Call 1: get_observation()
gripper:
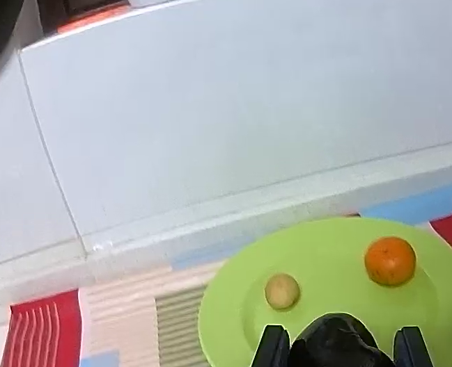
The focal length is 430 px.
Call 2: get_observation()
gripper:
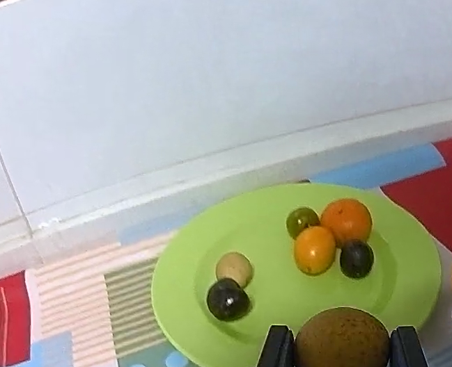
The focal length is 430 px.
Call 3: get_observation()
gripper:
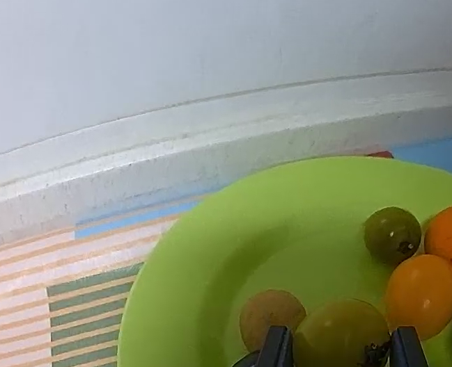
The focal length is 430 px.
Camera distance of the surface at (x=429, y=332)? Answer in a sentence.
The depth at the surface at (x=429, y=332) is 5.9in.
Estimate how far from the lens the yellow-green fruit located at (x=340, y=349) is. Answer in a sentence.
In this image, the depth of the yellow-green fruit located at (x=340, y=349) is roughly 3.8in.
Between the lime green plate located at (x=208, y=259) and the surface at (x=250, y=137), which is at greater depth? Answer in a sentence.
Checking the lime green plate located at (x=208, y=259) against the surface at (x=250, y=137), the farther from the camera turns out to be the surface at (x=250, y=137).
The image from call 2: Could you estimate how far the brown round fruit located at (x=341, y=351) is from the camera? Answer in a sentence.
The photo places the brown round fruit located at (x=341, y=351) at a depth of 4.0in.
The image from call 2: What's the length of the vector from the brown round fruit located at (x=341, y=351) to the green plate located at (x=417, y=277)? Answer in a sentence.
In the real scene, the brown round fruit located at (x=341, y=351) and the green plate located at (x=417, y=277) are separated by 8.2in, point to point.
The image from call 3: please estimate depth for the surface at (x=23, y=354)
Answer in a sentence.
From the lens, the surface at (x=23, y=354) is about 7.2in away.
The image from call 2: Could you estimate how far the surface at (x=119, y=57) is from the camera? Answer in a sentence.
The depth of the surface at (x=119, y=57) is 13.3in.
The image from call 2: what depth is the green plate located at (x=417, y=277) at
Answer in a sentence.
The estimated depth of the green plate located at (x=417, y=277) from the camera is 10.9in.
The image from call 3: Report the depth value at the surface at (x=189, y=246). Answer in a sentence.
The distance between the camera and the surface at (x=189, y=246) comes out to 8.0in.
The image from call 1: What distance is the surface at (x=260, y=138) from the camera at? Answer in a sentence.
The surface at (x=260, y=138) has a depth from the camera of 15.4in.
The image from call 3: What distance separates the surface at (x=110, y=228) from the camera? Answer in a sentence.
Relative to the camera, the surface at (x=110, y=228) sits at a depth of 8.9in.
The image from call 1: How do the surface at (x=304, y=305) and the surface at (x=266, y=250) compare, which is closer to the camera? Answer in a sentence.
Of the surface at (x=266, y=250) and the surface at (x=304, y=305), the one nearer the lens is the surface at (x=304, y=305).
